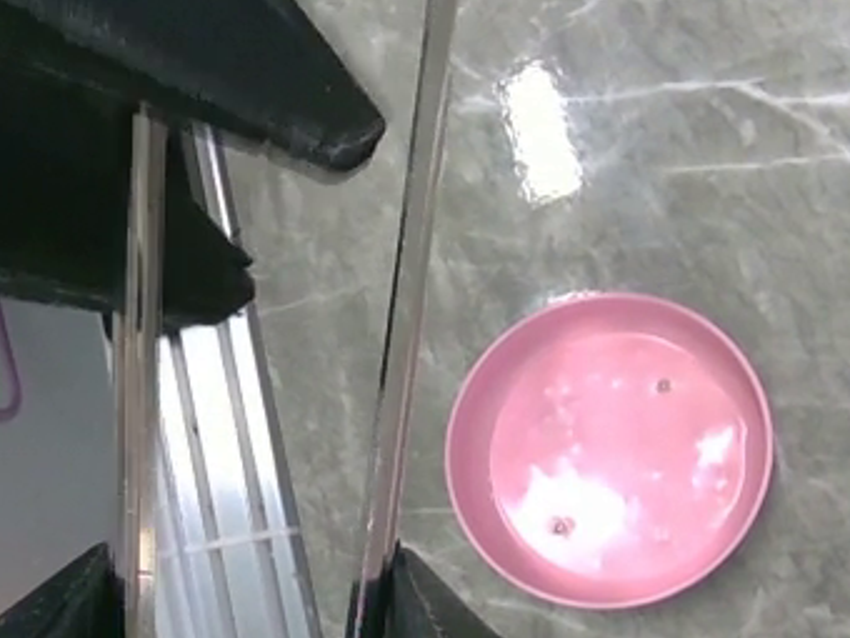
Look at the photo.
Prompt: Determine the physical width of the pink lid. (Unit: metres)
Response: Looks like 0.112 meters.

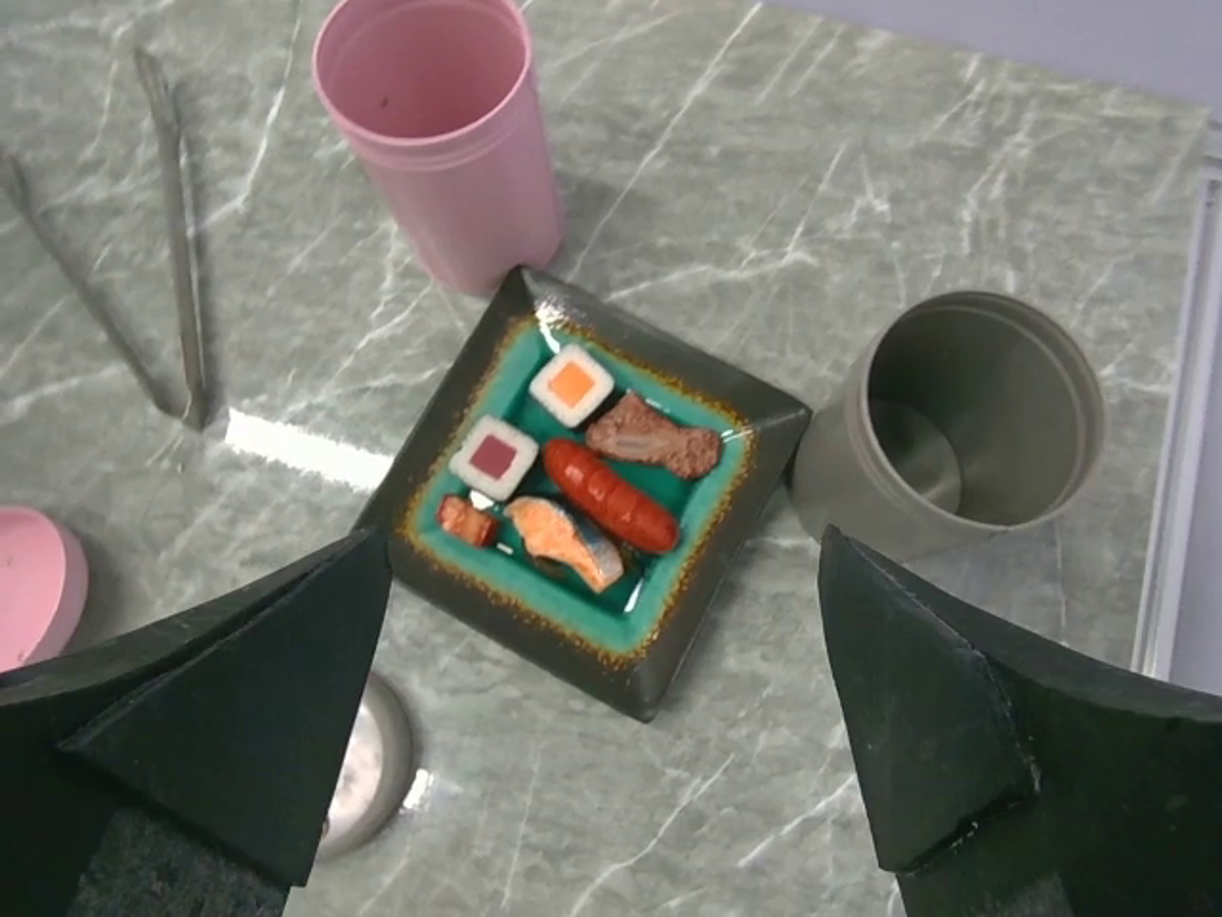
Prompt: Determine the physical width of the food located at (631,514). (Unit: metres)
Response: Looks like 0.027 meters.

